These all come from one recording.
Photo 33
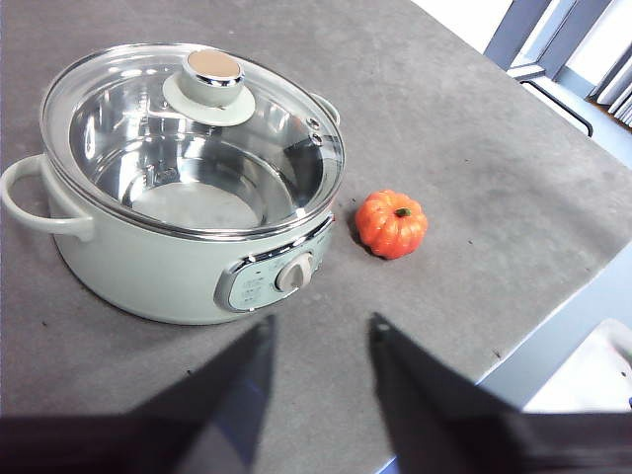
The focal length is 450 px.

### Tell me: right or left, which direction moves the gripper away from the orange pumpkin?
Left

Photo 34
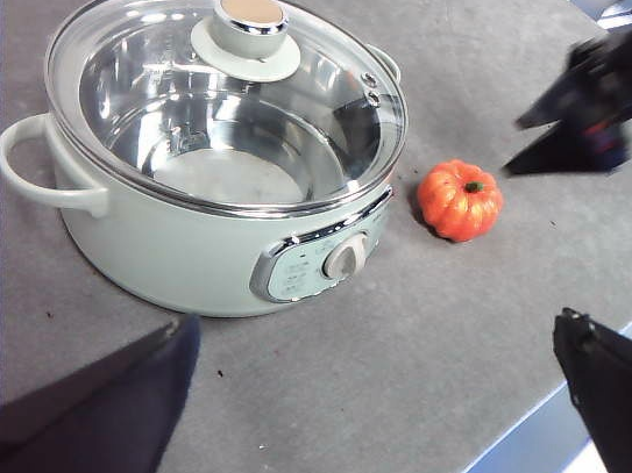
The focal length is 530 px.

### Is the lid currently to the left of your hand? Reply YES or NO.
YES

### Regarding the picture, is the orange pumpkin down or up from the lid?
Down

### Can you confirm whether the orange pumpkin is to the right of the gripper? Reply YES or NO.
YES

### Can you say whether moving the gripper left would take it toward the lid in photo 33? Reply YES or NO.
YES

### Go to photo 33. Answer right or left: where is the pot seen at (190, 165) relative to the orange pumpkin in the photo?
Left

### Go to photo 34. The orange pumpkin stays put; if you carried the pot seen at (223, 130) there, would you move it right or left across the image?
Right

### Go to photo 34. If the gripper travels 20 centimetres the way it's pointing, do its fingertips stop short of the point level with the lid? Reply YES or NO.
YES

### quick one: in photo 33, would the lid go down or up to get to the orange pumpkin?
Down

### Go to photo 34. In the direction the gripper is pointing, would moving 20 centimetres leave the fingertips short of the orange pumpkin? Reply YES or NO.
YES

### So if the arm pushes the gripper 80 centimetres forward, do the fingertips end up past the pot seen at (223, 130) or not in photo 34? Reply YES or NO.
YES

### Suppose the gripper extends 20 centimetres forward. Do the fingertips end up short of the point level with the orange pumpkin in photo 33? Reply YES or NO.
YES

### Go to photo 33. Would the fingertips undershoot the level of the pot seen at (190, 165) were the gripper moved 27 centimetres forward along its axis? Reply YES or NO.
YES

